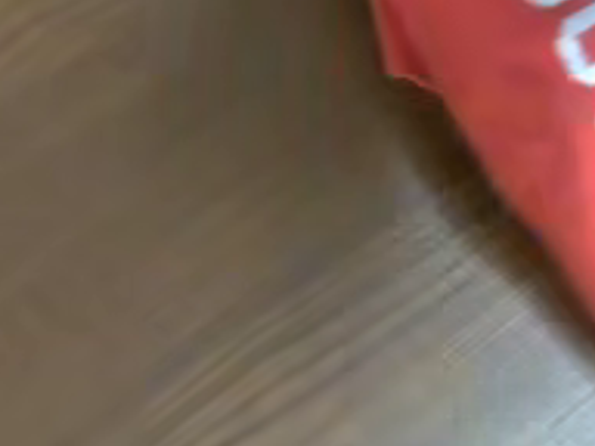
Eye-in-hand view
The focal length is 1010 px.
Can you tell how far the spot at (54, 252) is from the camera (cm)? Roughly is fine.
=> about 37 centimetres
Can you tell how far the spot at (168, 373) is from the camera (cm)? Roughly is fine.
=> about 38 centimetres
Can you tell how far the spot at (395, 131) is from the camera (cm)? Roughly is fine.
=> about 42 centimetres
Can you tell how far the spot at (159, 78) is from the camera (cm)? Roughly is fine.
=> about 39 centimetres
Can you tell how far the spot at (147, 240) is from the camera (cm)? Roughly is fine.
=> about 39 centimetres
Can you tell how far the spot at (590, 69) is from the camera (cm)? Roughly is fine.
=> about 40 centimetres
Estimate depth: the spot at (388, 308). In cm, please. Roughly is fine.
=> about 41 centimetres
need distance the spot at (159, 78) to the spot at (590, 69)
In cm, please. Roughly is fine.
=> about 16 centimetres
